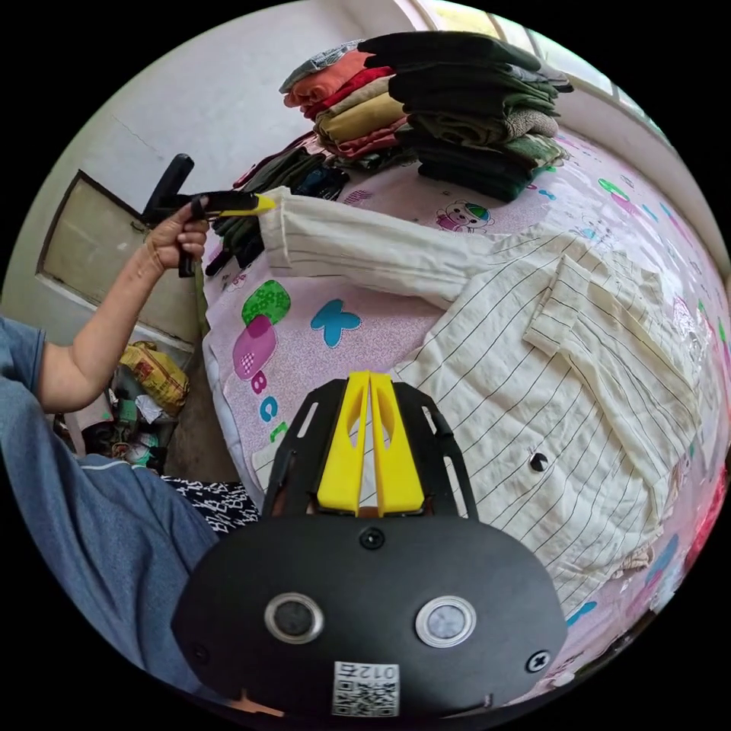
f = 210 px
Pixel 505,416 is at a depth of 272mm.
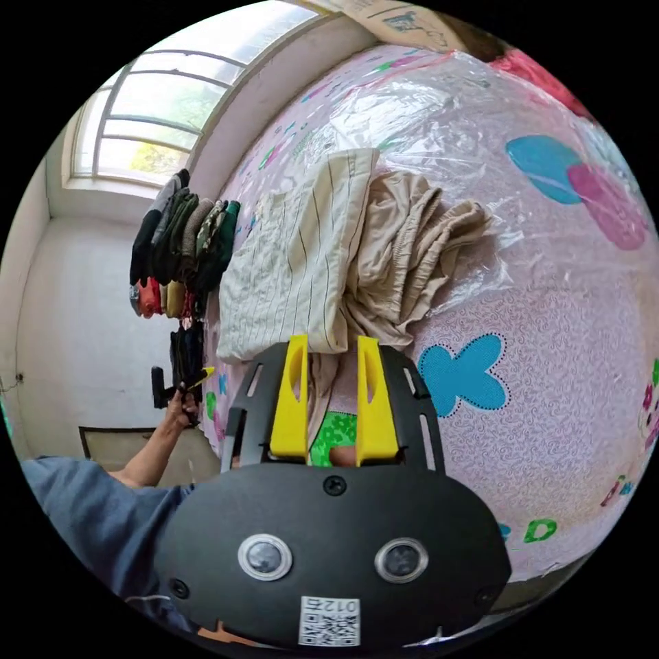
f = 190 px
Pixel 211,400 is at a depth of 948mm.
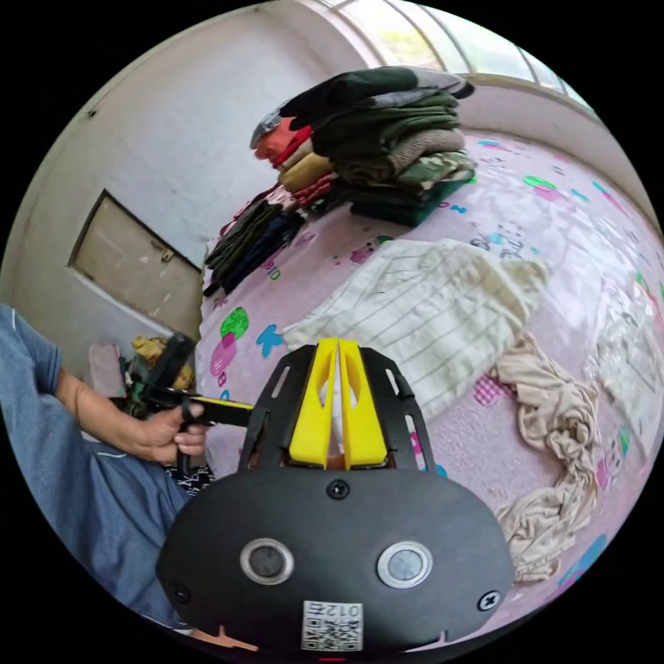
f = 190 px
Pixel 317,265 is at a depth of 658mm.
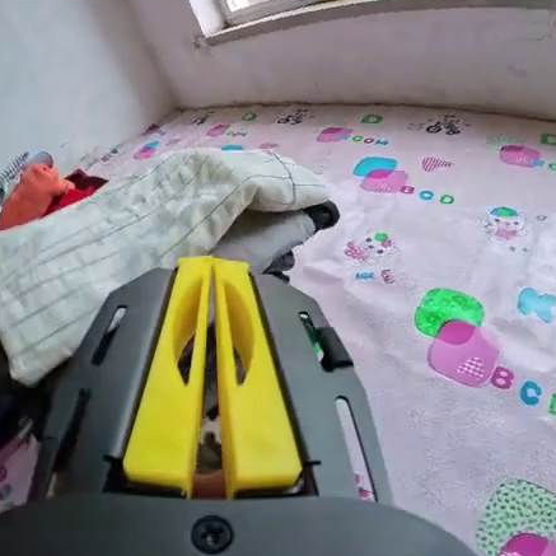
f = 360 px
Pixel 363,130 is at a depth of 1582mm.
